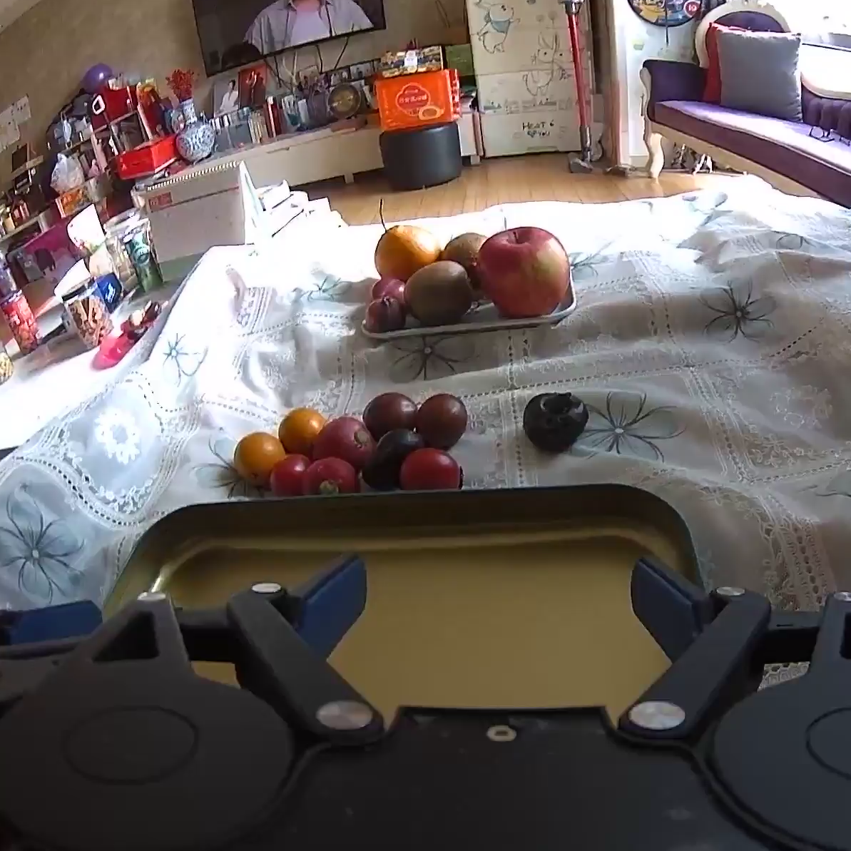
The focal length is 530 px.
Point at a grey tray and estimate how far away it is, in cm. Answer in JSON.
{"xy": [484, 317], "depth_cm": 45.1}
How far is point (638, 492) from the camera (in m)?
0.251
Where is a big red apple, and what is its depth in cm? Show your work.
Pixel: (524, 266)
Opposite edges: (481, 278), (570, 266)
Apparent span = √((570 - 481)² + (278 - 266)²) = 90 px
Actual span ≈ 7.2 cm
Distance from the camera = focal length · actual span / apparent span = 530 · 7.2 / 90 = 42.4 cm
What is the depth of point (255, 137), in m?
2.663
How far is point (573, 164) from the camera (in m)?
2.339
